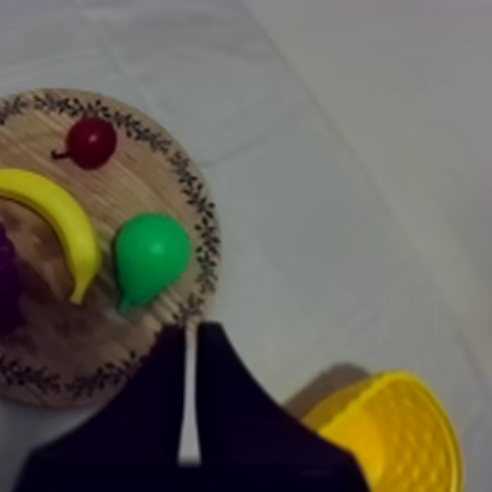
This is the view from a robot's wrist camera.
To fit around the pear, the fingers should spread 6.5cm.
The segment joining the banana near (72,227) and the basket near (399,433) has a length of 39.1cm.
